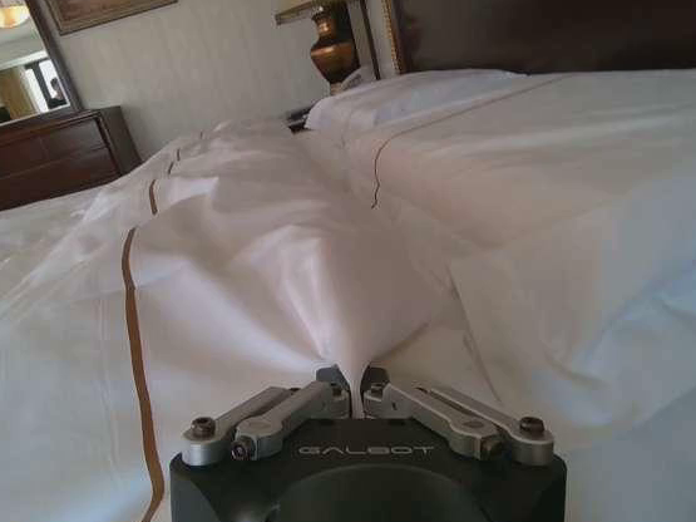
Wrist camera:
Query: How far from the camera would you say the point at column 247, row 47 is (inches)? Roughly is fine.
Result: 132 inches
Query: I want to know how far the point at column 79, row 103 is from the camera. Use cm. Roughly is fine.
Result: 325 centimeters
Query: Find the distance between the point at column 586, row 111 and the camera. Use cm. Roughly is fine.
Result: 53 centimeters
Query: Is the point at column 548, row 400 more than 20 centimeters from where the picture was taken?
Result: yes
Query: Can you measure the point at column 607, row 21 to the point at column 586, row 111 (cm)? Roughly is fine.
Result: 41 centimeters
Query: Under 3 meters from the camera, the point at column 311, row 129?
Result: yes
